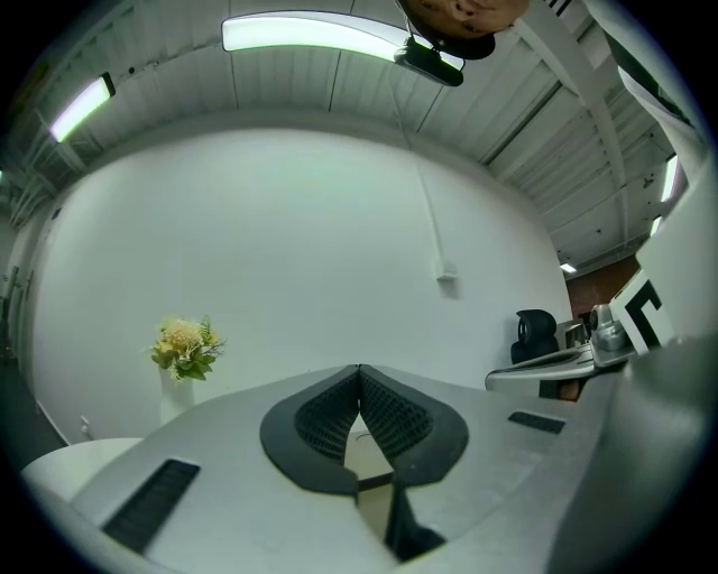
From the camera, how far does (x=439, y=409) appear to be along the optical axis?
0.057 metres

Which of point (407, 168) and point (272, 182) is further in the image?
point (407, 168)

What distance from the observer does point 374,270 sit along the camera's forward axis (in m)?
0.597

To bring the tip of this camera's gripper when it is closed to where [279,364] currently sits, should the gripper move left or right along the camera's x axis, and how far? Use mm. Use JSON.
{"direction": "left", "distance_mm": 235}

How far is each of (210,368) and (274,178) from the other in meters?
0.735

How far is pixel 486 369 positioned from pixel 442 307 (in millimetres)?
363

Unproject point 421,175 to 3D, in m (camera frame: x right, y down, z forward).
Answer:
(0.372, -0.640, 0.847)

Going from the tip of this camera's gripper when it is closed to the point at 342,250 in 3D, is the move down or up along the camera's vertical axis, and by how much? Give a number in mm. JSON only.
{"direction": "up", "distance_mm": 178}

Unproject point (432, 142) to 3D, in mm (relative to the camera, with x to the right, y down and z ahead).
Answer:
(605, -1150, 1055)

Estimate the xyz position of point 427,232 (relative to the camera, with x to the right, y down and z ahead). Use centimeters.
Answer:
(32.0, -24.0, 71.3)

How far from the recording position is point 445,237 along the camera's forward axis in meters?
0.735

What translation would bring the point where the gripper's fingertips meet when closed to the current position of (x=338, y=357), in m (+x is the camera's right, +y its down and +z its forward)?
(-0.066, 0.165, 0.379)

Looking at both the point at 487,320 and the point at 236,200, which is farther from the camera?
the point at 487,320

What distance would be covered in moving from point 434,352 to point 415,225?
1.747ft

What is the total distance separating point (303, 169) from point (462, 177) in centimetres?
108.0

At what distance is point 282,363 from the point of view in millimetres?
447

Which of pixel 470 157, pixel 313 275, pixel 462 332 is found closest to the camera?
pixel 313 275

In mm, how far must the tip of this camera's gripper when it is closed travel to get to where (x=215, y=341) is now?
359

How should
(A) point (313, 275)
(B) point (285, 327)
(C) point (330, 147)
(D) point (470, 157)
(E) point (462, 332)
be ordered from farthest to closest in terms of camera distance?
(D) point (470, 157)
(C) point (330, 147)
(E) point (462, 332)
(A) point (313, 275)
(B) point (285, 327)

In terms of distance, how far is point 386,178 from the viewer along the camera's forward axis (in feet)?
2.504

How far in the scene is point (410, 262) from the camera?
0.642 meters

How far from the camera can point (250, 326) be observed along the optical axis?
45.6 cm

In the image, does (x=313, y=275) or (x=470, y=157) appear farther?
(x=470, y=157)

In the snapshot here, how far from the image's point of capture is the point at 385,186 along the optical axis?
74.2 centimetres

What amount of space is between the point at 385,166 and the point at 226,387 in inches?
45.95

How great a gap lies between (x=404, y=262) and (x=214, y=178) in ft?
3.064

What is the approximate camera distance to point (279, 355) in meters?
0.452
